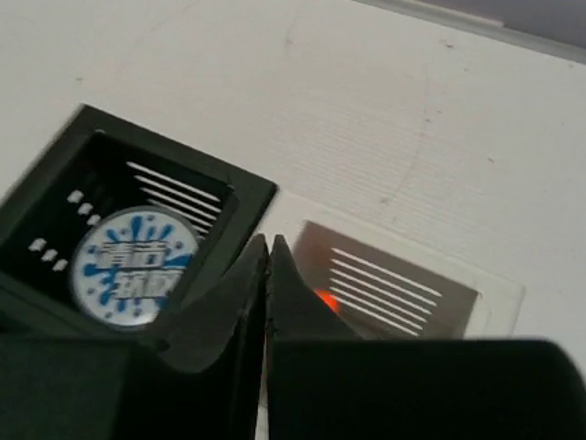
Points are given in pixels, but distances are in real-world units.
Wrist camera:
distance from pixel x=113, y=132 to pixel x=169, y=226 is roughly 5.2 cm
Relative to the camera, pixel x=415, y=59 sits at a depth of 43.0 cm.
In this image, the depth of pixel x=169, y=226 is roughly 26.4 cm.
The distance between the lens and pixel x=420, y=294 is 23.2 cm.
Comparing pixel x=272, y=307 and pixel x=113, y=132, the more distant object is pixel x=113, y=132.
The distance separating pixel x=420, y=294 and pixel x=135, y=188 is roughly 15.3 cm.
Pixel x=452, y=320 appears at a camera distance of 23.2 cm.
